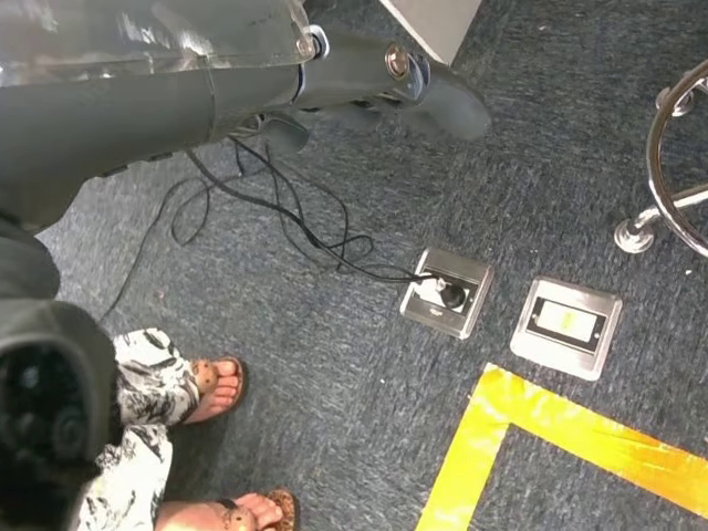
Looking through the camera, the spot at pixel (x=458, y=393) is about 27 in away.
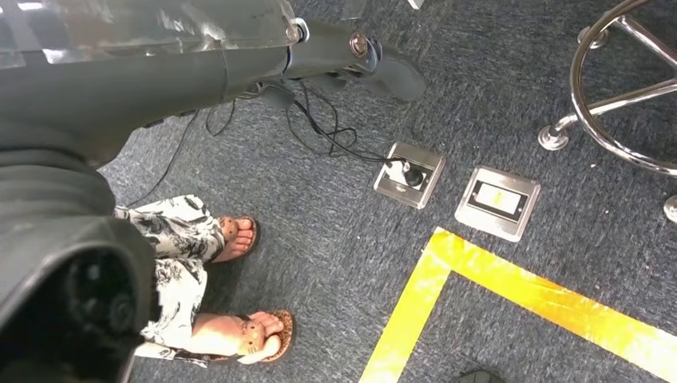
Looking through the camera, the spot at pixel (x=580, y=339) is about 21 in away.
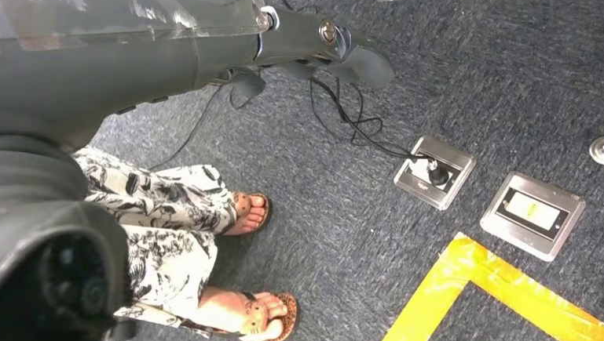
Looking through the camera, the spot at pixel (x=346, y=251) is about 28 in away.
